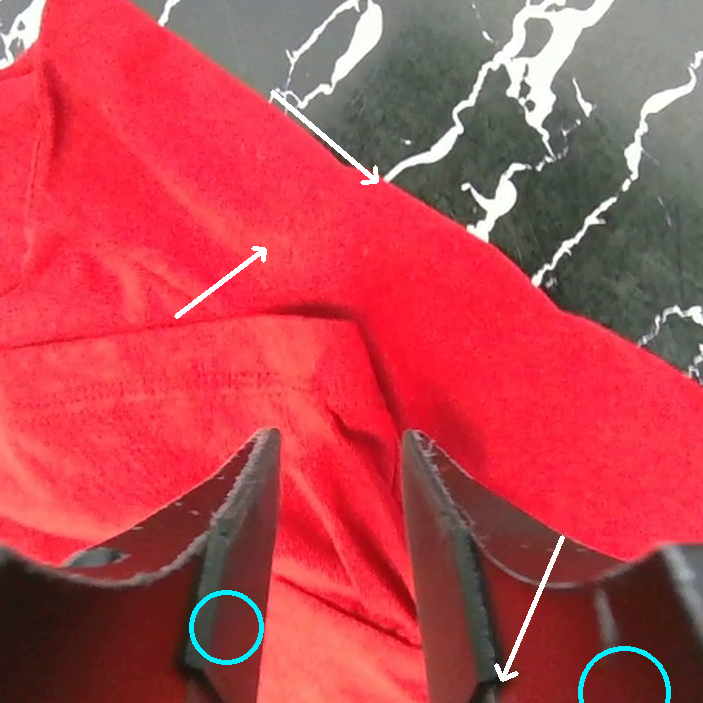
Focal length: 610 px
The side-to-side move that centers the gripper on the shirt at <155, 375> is 6.2 cm to the left.
